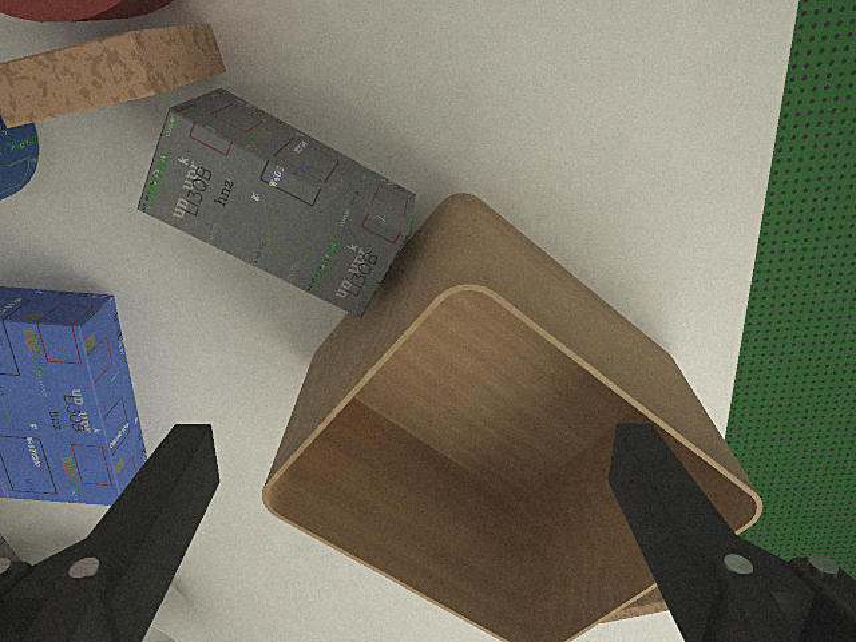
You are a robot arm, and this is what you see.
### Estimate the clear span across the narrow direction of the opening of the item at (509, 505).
0.139 m.

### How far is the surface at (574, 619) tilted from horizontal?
90°.

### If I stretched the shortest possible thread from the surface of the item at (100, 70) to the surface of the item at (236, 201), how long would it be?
0.006 m.

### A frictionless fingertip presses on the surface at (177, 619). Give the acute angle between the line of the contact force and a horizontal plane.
17°.

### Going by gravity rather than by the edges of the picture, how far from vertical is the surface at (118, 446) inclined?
0°.

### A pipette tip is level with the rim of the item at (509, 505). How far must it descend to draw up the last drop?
0.107 m.

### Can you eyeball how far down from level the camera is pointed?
61°.

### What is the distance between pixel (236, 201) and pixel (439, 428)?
0.193 m.

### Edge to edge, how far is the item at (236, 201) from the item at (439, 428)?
0.005 m.

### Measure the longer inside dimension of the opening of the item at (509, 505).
0.169 m.

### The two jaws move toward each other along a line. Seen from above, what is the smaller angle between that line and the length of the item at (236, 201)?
28°.

